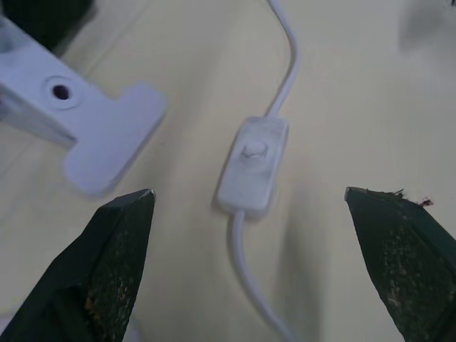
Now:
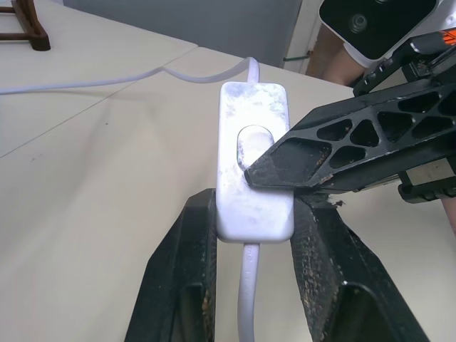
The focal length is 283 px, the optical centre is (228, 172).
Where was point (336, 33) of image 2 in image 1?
out of view
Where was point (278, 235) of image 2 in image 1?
moved
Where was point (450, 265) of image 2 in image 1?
out of view
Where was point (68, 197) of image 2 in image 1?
[220, 49]
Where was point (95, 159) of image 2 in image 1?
[225, 10]
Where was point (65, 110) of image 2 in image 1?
out of view
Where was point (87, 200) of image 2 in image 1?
[240, 50]
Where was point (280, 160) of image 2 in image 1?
moved
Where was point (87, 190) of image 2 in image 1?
[235, 41]
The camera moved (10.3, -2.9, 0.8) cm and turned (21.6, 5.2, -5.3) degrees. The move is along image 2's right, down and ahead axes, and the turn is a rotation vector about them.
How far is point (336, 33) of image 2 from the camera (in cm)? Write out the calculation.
In image 1: out of view, so can't triangulate
Estimated depth ~ 13.9 cm
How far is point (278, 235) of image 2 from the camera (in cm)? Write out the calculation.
In image 1: it moved, so can't triangulate
Estimated depth ~ 8.9 cm
